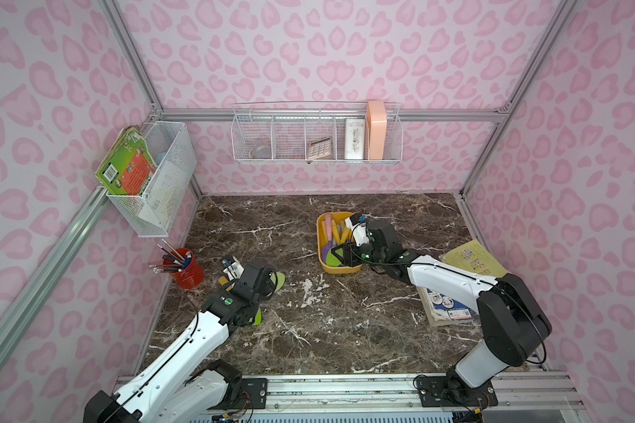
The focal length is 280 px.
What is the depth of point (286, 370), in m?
0.795
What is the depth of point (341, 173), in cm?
120.0
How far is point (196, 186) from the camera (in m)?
1.223
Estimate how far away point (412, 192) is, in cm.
125.4
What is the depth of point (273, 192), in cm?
126.9
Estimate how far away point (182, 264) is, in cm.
92.2
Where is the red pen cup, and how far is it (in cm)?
(188, 272), 89.1 cm
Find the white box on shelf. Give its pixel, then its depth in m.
(354, 128), 0.936 m
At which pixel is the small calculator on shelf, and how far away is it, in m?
(321, 147), 0.960 m
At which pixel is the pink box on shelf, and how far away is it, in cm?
(377, 117), 82.8 cm
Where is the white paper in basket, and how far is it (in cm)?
(167, 180), 87.1 cm
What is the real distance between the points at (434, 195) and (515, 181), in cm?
31.4
